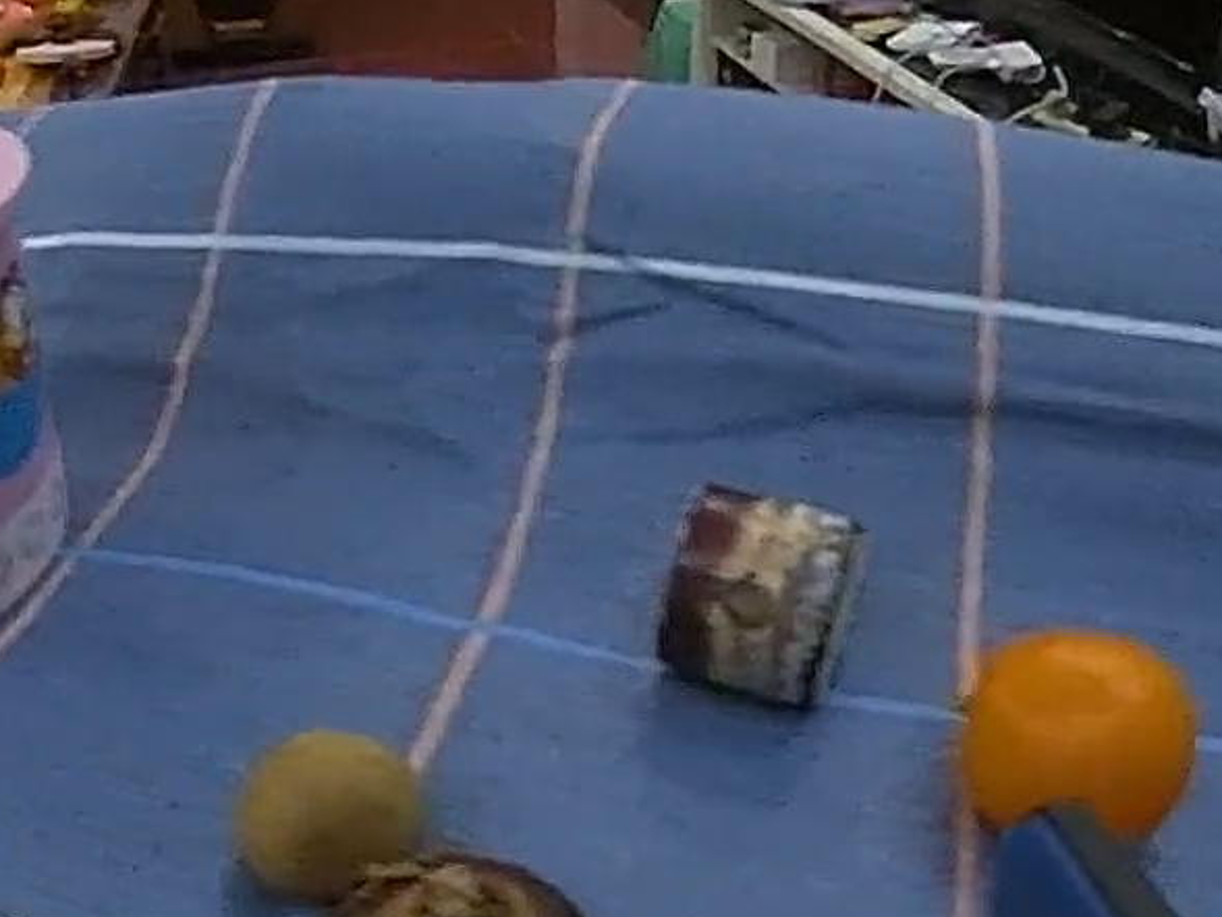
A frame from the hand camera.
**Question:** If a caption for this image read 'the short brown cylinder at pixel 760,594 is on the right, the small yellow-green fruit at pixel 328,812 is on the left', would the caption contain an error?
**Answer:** no

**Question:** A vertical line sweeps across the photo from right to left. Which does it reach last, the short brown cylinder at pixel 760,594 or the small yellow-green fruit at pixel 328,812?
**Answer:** the small yellow-green fruit

